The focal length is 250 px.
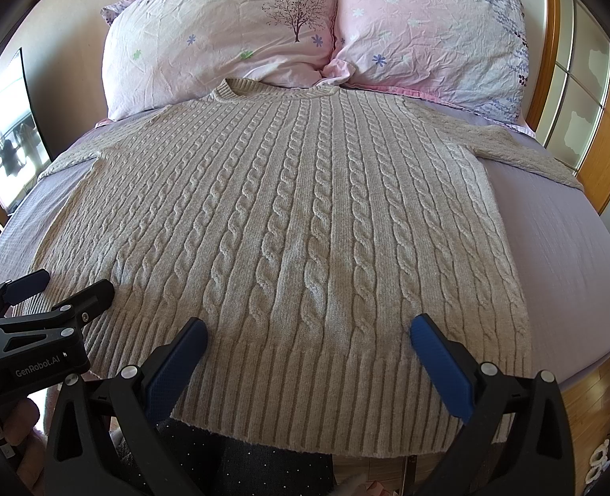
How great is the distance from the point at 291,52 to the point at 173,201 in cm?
35.8

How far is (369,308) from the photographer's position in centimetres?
11.8

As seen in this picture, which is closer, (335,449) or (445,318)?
(335,449)

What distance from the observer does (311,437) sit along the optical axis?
8.1 cm

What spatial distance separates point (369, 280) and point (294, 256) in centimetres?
4.4

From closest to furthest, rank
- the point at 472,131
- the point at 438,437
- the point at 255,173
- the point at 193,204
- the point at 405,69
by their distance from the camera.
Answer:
the point at 438,437 → the point at 193,204 → the point at 255,173 → the point at 472,131 → the point at 405,69

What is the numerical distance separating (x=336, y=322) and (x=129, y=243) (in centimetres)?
15.5

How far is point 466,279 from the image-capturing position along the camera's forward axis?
0.408ft

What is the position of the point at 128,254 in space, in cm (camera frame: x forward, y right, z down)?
(14.2, -12.7, 0.5)

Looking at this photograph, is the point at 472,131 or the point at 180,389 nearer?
the point at 180,389

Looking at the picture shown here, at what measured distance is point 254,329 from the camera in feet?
0.370

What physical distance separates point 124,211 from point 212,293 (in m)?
0.134

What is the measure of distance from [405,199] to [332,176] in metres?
0.061

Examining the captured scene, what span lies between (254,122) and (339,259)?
0.223 meters

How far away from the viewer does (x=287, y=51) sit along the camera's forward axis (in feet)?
1.087

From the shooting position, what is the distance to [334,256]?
0.139m

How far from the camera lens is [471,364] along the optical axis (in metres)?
0.063

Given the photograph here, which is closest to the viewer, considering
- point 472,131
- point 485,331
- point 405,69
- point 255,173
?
point 485,331

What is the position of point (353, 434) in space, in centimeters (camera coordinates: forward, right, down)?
(8.0, 2.0, 7.9)

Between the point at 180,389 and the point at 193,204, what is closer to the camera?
the point at 180,389

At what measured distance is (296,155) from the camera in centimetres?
21.2

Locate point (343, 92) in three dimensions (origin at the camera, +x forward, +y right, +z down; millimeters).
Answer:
(339, 63, -253)

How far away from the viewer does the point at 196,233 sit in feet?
0.502
